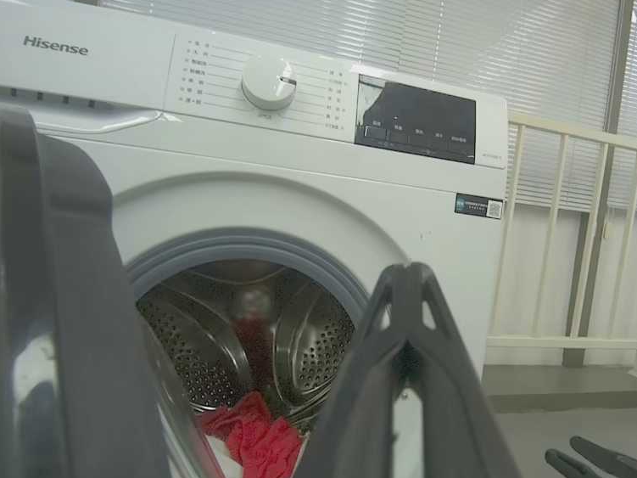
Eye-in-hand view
[request] I'm wondering how far the surface at (404,225) is from the washing machine located at (243,197). Use millimetres. Roughly is fine. Number only.
[reply] 177
[request] The washing machine located at (243,197): more than 900 millimetres from the lens or not? Write 1 for yes and 0 for no.
[reply] 0
[request] Which of the surface at (78,52) or the surface at (543,56) is the shorter distance from the camera?
[reply] surface at (78,52)
